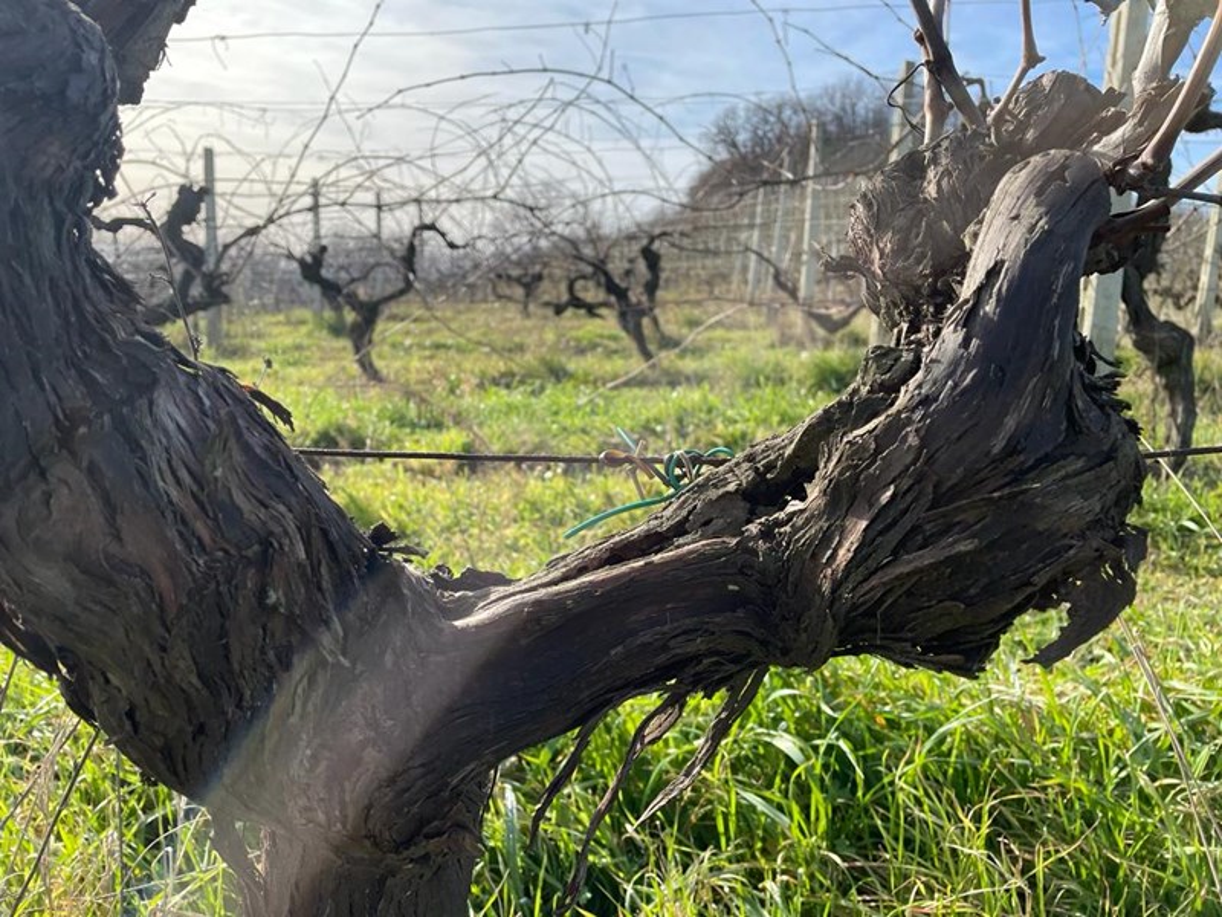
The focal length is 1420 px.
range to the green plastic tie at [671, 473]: 61.2 centimetres
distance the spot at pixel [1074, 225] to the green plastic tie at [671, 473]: 21.8 centimetres
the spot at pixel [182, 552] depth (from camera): 42.9 centimetres
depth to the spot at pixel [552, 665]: 47.1 centimetres
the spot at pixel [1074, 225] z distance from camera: 44.9 centimetres
